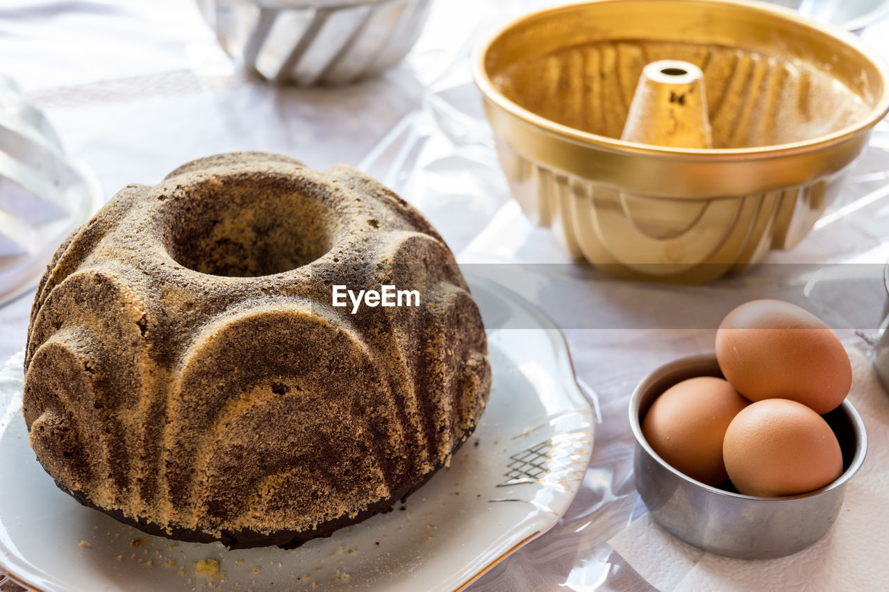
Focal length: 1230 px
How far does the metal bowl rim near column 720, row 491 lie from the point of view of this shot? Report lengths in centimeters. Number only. 48.9
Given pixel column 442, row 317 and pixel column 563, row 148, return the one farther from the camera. pixel column 563, row 148
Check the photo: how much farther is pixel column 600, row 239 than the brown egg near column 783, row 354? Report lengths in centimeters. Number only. 14.9
